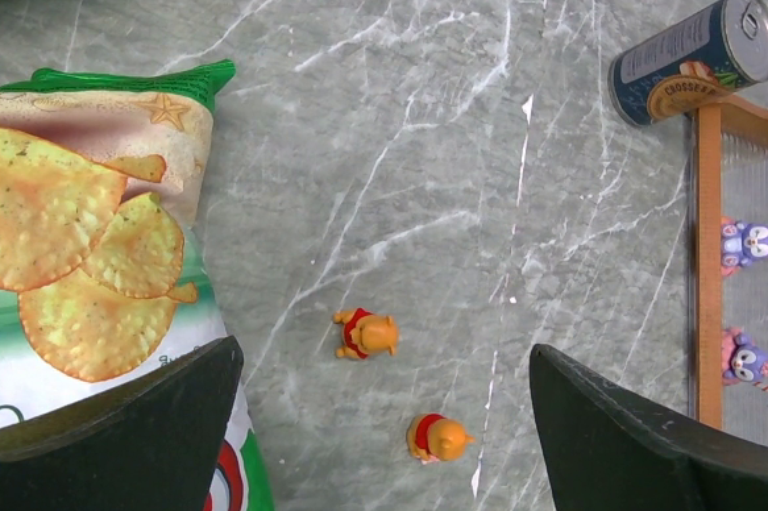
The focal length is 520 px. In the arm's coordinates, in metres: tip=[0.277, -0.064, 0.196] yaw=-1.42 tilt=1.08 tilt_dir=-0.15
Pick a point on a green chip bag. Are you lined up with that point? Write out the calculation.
Green chip bag: pixel (145, 128)
Going straight down, the gripper lands at: (245, 350)
Offset right in the picture ~ -0.065 m
Offset up in the picture ~ 0.093 m
Picture right, in the arm's axes = (cos(yaw), sin(yaw)) = (cos(-1.42), sin(-1.42)) = (0.150, -0.989)
Picture up, in the arm's axes = (-sin(yaw), cos(yaw)) = (0.989, 0.150)
Move = offset right * picture right + offset up * picture up = -0.065 * (0.150, -0.989) + 0.093 * (0.989, 0.150) = (0.082, 0.078) m
Goal = tip + move = (0.277, -0.064) + (0.082, 0.078) = (0.359, 0.014) m
Distance to move = sqrt(0.082**2 + 0.078**2) = 0.113 m
Lined up (within 0.02 m)? 0.113 >= 0.02, so no
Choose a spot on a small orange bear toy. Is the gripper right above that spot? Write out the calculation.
Small orange bear toy: pixel (438, 437)
Going straight down, the gripper lands at: (245, 350)
Offset right in the picture ~ 0.113 m
Offset up in the picture ~ -0.053 m
Picture right, in the arm's axes = (cos(yaw), sin(yaw)) = (cos(-1.42), sin(-1.42)) = (0.150, -0.989)
Picture up, in the arm's axes = (-sin(yaw), cos(yaw)) = (0.989, 0.150)
Move = offset right * picture right + offset up * picture up = 0.113 * (0.150, -0.989) + (-0.053) * (0.989, 0.150) = (-0.035, -0.120) m
Goal = tip + move = (0.277, -0.064) + (-0.035, -0.120) = (0.242, -0.184) m
Distance to move = sqrt((-0.035)**2 + (-0.120)**2) = 0.125 m
Lined up (within 0.02 m)? 0.125 >= 0.02, so no
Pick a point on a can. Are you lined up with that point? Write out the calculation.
Can: pixel (722, 50)
Going straight down, the gripper lands at: (245, 350)
Offset right in the picture ~ 0.317 m
Offset up in the picture ~ 0.231 m
Picture right, in the arm's axes = (cos(yaw), sin(yaw)) = (cos(-1.42), sin(-1.42)) = (0.150, -0.989)
Picture up, in the arm's axes = (-sin(yaw), cos(yaw)) = (0.989, 0.150)
Move = offset right * picture right + offset up * picture up = 0.317 * (0.150, -0.989) + 0.231 * (0.989, 0.150) = (0.276, -0.279) m
Goal = tip + move = (0.277, -0.064) + (0.276, -0.279) = (0.553, -0.343) m
Distance to move = sqrt(0.276**2 + (-0.279)**2) = 0.392 m
Lined up (within 0.02 m)? 0.392 >= 0.02, so no
